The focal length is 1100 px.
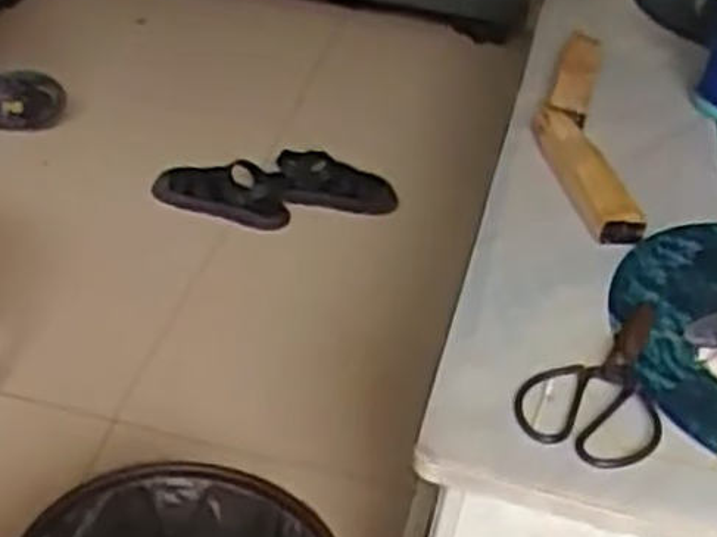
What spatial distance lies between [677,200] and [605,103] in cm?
21.1

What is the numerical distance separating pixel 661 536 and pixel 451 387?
17.1 cm

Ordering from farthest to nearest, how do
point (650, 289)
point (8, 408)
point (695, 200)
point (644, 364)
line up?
1. point (8, 408)
2. point (695, 200)
3. point (650, 289)
4. point (644, 364)

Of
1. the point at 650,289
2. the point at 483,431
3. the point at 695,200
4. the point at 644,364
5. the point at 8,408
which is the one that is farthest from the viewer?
the point at 8,408

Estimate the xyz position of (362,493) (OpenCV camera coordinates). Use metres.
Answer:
(0.005, 0.274, 1.336)

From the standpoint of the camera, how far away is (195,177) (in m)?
1.691

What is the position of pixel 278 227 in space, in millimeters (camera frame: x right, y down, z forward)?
(-123, -64, 1695)

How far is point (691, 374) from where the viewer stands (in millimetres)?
843

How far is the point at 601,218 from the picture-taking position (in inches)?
38.92

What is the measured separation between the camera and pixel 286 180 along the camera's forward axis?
169.8 cm

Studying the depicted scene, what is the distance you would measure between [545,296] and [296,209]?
2.777 ft

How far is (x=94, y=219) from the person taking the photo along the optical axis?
1.618 meters

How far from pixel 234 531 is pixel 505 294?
29.3cm

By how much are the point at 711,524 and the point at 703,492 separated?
2.2 cm

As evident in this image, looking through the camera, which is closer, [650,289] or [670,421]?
[670,421]

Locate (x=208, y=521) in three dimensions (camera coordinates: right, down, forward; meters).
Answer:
(-0.119, 0.201, 0.867)

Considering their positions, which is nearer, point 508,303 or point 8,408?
point 508,303

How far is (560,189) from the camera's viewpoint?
1.034 meters

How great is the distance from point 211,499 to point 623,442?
322 mm

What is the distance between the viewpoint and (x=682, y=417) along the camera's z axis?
0.791 metres

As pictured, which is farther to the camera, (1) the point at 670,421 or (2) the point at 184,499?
(2) the point at 184,499

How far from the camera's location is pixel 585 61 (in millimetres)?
1353

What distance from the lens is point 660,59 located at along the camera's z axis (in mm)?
1323
